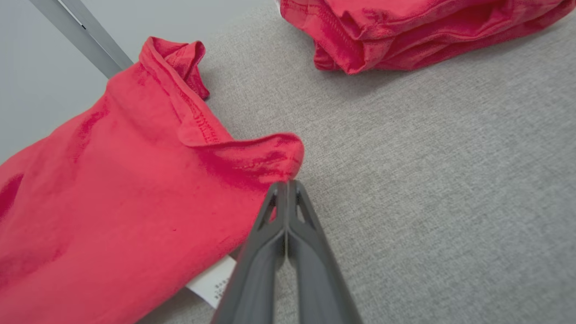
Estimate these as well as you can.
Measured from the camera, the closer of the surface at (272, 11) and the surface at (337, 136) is the surface at (337, 136).
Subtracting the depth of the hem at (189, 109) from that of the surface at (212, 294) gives -43 millimeters.
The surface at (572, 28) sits 166 millimeters from the camera.
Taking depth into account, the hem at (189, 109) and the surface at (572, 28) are 243 millimeters apart.
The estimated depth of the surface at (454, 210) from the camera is 125 millimeters.
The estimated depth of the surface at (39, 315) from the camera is 130 millimeters.
